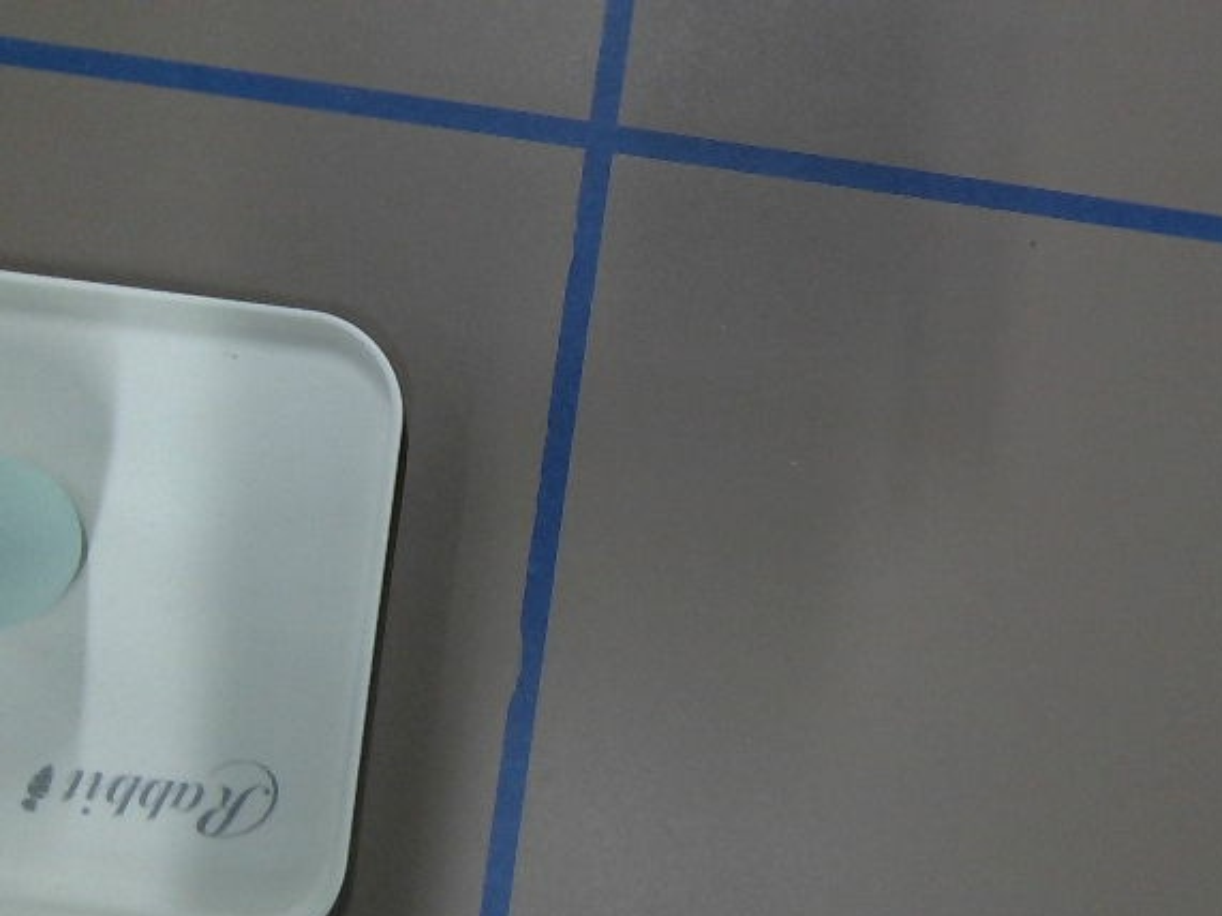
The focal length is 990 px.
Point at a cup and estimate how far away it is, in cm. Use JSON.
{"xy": [24, 544], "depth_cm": 34.9}
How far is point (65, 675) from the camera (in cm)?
34.9
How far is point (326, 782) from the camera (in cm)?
35.3
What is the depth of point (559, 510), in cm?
36.0
